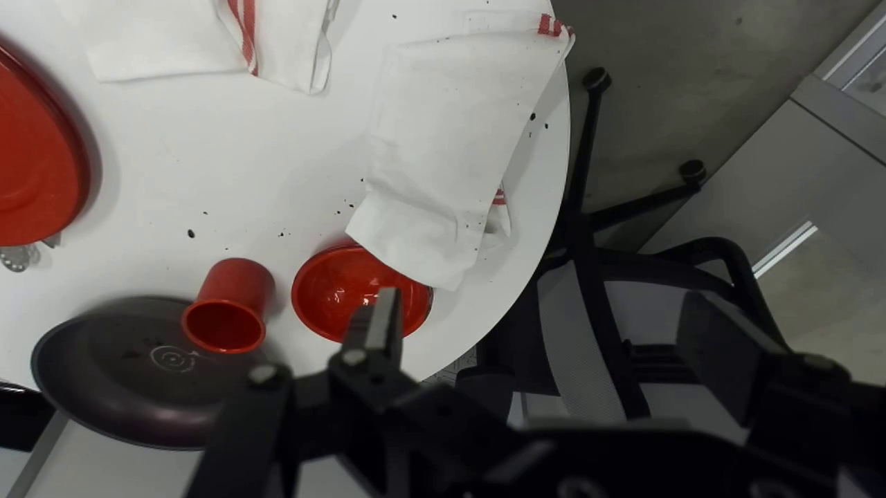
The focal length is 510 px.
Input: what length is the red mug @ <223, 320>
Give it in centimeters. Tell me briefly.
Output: The longest measurement of the red mug @ <223, 320> is around 11.2 cm.
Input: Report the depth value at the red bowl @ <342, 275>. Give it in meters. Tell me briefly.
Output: Along the camera's viewing axis, the red bowl @ <342, 275> is 0.621 m out.
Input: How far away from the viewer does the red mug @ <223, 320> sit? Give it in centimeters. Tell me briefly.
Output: The depth of the red mug @ <223, 320> is 60.2 cm.
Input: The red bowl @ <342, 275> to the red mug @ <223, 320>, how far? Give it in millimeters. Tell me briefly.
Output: The 3D distance between the red bowl @ <342, 275> and the red mug @ <223, 320> comes to 149 mm.
